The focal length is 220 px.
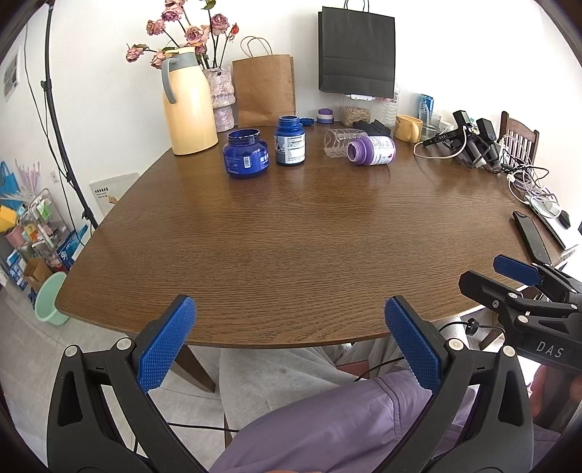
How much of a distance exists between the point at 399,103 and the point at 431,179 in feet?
1.723

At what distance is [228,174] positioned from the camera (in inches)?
16.33

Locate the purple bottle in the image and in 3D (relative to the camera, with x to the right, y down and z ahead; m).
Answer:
(371,150), at (0.165, -0.163, 0.407)

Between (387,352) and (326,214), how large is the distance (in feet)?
0.891

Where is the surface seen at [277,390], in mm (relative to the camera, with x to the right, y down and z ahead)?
(-16, 226, 260)

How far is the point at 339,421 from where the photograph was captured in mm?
152

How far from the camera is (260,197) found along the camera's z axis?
36.1cm

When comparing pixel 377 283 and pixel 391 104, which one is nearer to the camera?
pixel 377 283

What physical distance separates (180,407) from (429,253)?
3.478 feet

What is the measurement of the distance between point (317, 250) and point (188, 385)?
941mm

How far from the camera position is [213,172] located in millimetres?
446

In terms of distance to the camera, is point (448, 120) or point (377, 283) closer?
point (377, 283)

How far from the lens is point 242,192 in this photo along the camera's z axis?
14.81 inches

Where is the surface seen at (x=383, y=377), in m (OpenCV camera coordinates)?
(0.113, 0.176, 0.210)

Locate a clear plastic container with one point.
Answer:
(341, 140)

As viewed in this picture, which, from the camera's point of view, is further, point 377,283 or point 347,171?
point 347,171

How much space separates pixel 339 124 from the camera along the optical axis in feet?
2.409

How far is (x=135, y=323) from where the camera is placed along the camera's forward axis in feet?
0.616

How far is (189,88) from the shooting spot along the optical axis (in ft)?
1.456
